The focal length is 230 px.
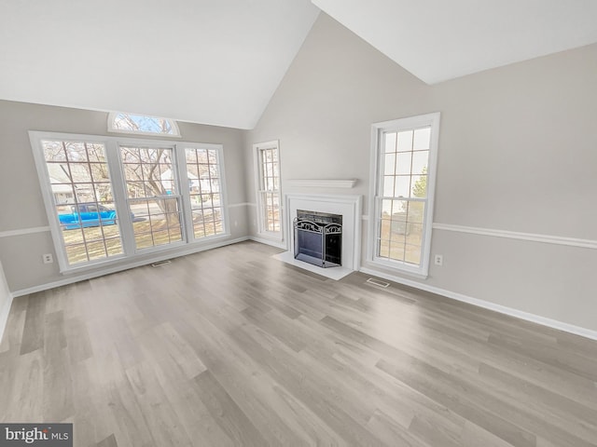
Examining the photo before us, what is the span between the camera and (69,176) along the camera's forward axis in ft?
10.8

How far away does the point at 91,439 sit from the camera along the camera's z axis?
1.33 meters

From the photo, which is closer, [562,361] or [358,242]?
[562,361]

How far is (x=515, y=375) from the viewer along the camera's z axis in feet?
5.61

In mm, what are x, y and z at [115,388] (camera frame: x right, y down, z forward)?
(-1301, 1175, 1660)

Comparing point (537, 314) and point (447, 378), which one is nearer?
point (447, 378)

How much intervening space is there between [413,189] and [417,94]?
1.08m

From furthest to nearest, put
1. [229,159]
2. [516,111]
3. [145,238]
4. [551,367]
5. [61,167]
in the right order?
1. [229,159]
2. [145,238]
3. [61,167]
4. [516,111]
5. [551,367]

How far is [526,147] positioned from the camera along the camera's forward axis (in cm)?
214

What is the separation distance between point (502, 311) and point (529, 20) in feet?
8.24

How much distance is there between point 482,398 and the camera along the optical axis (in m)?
1.54

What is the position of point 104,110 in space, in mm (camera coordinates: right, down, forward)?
(-2549, -1485, 3064)

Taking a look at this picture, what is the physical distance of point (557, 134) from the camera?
2.00 m

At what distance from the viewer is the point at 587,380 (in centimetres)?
166

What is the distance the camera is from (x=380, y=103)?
9.65ft

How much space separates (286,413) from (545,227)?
8.84 ft

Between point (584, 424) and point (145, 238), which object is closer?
point (584, 424)

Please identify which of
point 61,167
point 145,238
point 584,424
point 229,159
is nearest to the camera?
point 584,424

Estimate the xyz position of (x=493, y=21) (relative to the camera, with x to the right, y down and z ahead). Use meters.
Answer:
(1.30, -1.35, 1.56)

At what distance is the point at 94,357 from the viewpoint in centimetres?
196

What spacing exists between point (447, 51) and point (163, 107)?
138 inches

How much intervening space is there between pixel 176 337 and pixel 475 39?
3.50 metres

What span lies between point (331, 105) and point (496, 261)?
2.81 metres
